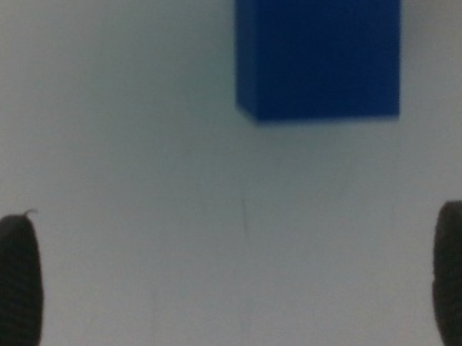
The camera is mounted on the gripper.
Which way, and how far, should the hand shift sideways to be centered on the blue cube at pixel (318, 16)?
right: 1.2 in
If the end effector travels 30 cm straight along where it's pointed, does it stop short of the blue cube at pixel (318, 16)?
no
